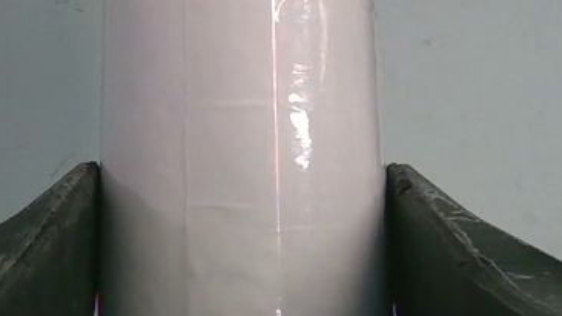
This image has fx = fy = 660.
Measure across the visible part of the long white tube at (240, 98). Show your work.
Real size ~ 5.4 cm
Endpoints: (105, 98), (375, 98)
Size in the image = 375 - 105 = 270 px
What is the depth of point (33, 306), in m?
0.095
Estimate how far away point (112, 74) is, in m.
0.132
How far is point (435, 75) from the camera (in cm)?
34.2
